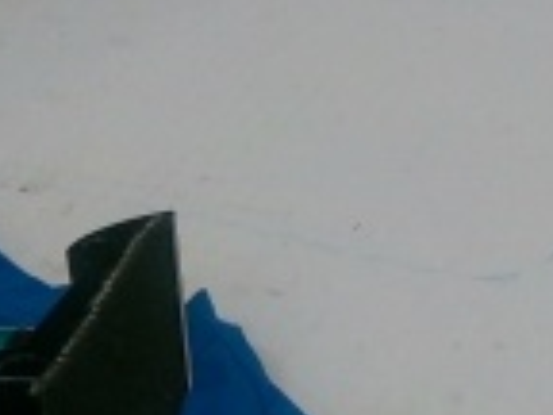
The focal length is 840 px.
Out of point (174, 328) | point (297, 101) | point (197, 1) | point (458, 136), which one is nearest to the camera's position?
point (174, 328)

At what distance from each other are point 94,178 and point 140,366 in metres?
0.275

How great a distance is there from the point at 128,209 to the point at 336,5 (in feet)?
0.559

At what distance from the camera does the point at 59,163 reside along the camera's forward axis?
0.381m

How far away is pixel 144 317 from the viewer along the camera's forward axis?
0.321 ft

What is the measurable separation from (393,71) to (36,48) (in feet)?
0.709

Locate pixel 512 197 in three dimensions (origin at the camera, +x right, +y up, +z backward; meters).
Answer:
(0.084, 0.003, -0.289)

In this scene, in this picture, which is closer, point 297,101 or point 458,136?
point 458,136

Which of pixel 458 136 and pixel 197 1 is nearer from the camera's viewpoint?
pixel 458 136

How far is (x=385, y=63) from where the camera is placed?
15.08 inches

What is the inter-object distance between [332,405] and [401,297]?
0.151 feet

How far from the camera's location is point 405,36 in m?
0.399

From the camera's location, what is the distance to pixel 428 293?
262mm

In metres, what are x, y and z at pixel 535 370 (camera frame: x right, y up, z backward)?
(0.074, -0.046, -0.228)

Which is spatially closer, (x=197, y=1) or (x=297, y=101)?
(x=297, y=101)

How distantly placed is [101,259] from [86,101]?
338 mm

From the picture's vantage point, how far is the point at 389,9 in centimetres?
42.4

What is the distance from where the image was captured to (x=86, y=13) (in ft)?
1.672

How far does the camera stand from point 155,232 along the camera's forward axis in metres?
0.105

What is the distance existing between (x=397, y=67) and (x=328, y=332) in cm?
15.9

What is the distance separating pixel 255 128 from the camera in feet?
1.193

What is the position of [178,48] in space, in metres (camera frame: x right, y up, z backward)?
(-0.049, 0.081, -0.443)

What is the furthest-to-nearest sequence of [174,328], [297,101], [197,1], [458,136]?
[197,1] > [297,101] > [458,136] > [174,328]
